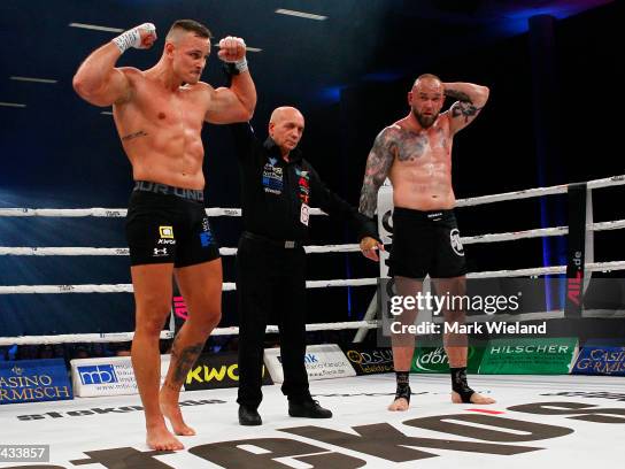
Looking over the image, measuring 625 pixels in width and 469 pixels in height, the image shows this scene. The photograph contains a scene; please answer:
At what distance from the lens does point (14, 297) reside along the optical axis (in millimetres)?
15532

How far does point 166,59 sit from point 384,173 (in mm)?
1370

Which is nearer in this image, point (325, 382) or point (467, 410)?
point (467, 410)

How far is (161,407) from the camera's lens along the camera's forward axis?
3102 millimetres

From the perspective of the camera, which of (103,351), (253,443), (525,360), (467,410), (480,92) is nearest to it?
(253,443)

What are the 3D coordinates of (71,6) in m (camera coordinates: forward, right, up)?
(8.64, -2.61, 2.47)

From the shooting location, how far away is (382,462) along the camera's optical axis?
2.35m

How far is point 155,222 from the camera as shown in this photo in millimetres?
2854

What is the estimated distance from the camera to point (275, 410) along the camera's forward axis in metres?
3.74

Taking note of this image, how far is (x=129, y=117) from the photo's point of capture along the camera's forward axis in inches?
113

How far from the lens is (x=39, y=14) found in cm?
879

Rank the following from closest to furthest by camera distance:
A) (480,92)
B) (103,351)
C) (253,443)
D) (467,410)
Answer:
1. (253,443)
2. (467,410)
3. (480,92)
4. (103,351)

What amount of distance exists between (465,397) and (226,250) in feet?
6.83

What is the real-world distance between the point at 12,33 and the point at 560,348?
7373 millimetres

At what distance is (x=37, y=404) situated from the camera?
4448mm

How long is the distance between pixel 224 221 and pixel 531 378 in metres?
9.96

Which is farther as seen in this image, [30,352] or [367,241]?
[30,352]

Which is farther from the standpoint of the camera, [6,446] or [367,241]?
[367,241]

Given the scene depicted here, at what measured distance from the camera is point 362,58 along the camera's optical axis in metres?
10.5

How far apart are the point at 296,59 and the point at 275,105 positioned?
2271mm

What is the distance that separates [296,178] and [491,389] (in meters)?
1.61

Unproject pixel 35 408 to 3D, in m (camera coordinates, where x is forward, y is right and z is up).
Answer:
(4.20, -1.46, -0.92)

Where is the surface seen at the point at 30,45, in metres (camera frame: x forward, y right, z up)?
(9.84, -3.48, 2.33)
